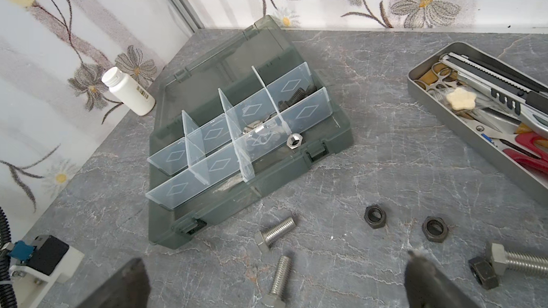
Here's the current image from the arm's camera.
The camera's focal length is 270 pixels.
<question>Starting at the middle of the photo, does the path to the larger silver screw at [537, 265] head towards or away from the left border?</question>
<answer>Away from.</answer>
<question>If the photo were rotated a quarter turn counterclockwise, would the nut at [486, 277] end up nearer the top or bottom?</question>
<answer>Top.</answer>
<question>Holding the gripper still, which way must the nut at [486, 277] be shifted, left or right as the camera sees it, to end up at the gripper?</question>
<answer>Left.</answer>
